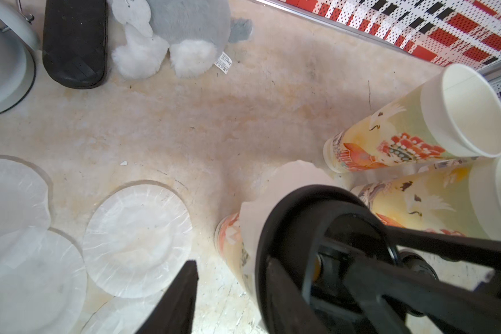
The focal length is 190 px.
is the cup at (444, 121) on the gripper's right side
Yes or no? yes
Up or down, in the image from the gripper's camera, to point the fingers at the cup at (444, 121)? up
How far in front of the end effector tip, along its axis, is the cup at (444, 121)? 10.7 cm
